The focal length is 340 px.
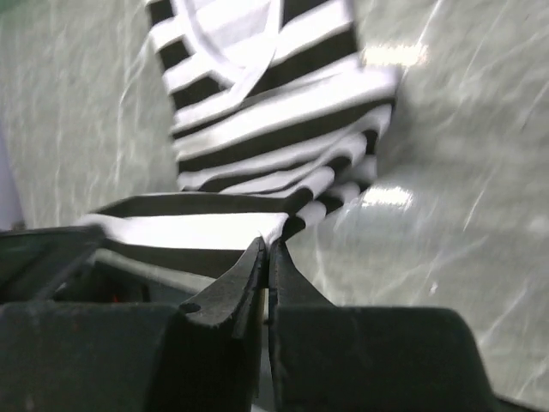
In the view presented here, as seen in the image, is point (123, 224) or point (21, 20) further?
point (21, 20)

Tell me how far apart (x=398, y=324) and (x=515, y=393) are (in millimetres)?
279

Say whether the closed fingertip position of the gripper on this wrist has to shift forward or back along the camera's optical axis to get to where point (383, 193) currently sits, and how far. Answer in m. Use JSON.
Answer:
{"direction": "forward", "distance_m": 0.098}

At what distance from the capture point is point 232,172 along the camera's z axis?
303mm

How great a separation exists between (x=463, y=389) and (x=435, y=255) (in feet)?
0.76

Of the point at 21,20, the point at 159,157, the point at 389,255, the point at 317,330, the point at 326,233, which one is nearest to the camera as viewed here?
the point at 317,330

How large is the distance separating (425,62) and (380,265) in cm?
14.7

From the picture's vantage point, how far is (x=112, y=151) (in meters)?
0.41

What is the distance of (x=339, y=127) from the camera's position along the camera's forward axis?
24.4 cm

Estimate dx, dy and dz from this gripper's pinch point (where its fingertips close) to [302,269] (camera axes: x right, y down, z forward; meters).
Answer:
(0.024, 0.040, 0.154)

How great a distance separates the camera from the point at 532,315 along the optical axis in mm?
215

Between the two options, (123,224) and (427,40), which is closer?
(427,40)

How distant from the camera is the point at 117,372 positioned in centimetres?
3.0

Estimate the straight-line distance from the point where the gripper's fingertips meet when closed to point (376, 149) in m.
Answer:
0.13

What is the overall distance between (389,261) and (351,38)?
16.4cm

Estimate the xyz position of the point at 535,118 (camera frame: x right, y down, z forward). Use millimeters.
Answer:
(145, -49, 190)

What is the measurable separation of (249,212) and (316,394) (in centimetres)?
15.4

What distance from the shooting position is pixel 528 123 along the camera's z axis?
0.630ft

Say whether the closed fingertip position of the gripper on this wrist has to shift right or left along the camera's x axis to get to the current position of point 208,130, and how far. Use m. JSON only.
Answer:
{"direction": "left", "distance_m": 0.063}

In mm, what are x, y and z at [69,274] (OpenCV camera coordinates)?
(-156, 52, 247)

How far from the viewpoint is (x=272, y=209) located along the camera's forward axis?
0.17 metres

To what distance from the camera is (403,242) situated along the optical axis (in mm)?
248

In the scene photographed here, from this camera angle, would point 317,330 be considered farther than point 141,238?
No

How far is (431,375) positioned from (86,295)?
20.12 inches

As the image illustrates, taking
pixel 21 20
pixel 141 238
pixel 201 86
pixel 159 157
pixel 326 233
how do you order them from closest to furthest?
1. pixel 141 238
2. pixel 326 233
3. pixel 201 86
4. pixel 159 157
5. pixel 21 20

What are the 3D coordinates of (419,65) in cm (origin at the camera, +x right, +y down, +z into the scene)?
(8.9, -8.9, 21.4)

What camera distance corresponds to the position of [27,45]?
1.489 feet
